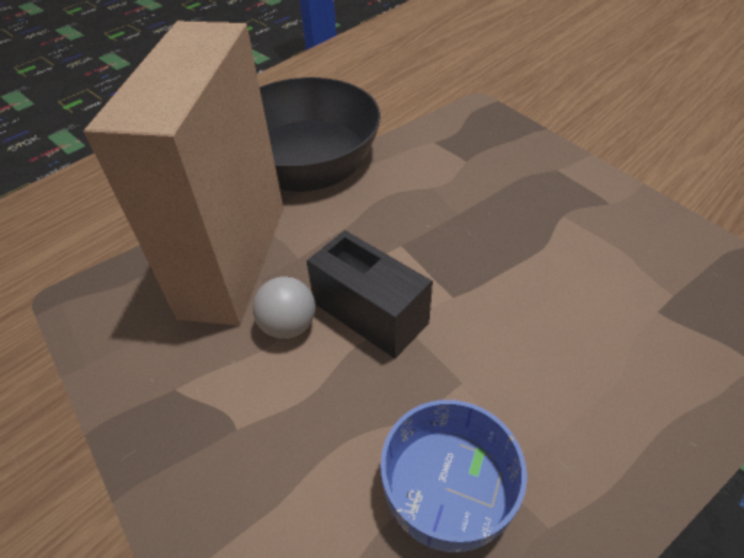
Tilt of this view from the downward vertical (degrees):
41 deg
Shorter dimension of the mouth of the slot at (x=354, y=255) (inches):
0.7 inches
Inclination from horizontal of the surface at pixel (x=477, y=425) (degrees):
85 deg
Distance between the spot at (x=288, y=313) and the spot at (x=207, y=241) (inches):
2.5 inches
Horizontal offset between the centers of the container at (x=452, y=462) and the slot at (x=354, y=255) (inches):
5.6 inches
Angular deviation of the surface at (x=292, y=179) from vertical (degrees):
24 deg
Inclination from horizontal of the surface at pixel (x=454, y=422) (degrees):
82 deg
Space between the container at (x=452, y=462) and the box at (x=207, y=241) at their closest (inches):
5.3 inches
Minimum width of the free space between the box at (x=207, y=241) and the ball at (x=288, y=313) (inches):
0.5 inches
